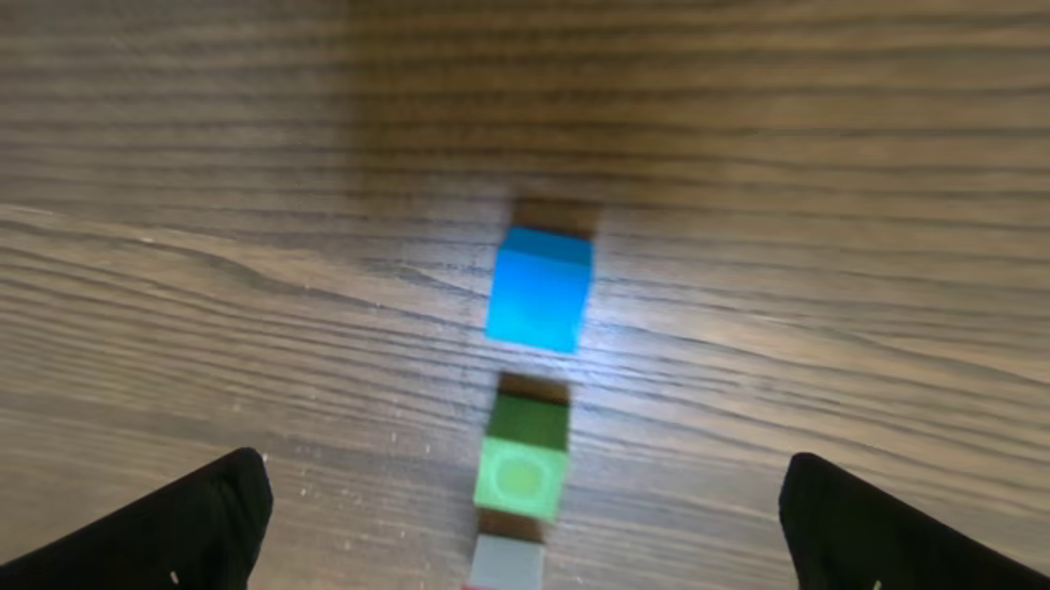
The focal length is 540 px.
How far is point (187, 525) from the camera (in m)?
0.08
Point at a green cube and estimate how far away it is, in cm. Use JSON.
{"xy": [522, 467], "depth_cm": 16.2}
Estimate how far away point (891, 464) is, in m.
0.18
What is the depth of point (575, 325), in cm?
14.6
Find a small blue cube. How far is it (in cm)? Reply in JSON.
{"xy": [542, 277], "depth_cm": 14.5}
